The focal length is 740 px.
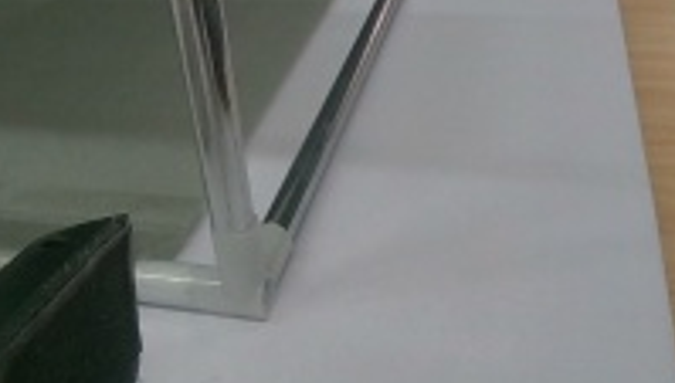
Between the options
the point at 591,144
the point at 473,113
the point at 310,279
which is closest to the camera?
the point at 310,279

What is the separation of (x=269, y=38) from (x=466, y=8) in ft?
0.315

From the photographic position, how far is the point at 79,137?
0.875ft

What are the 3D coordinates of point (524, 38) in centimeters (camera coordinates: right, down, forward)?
(8.0, -6.5, 31.9)

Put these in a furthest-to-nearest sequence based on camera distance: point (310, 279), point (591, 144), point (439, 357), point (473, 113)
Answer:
point (473, 113) → point (591, 144) → point (310, 279) → point (439, 357)

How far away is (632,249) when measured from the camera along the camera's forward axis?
199 millimetres

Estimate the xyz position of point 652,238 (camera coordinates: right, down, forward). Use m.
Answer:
(0.087, 0.013, 0.202)

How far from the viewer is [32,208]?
0.755 ft

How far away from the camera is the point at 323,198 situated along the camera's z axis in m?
0.227

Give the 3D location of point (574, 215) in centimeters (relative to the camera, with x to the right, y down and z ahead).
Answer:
(6.9, 0.7, 21.3)

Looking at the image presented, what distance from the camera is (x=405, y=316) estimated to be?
18.2 cm

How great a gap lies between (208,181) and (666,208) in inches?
5.79

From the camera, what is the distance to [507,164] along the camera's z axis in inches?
9.32

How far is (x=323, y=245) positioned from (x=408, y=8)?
187 mm

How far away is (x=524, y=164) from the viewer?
236 millimetres

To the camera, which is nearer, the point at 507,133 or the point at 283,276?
the point at 283,276

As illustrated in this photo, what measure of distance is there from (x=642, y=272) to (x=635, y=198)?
3.5 centimetres

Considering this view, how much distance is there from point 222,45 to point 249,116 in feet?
0.389

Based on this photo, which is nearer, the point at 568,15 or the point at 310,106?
the point at 310,106

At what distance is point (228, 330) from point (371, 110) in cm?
11.8

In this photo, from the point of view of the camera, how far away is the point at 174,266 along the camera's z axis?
187 millimetres

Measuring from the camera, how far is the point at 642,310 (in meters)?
0.179

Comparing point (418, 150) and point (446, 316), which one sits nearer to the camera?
point (446, 316)
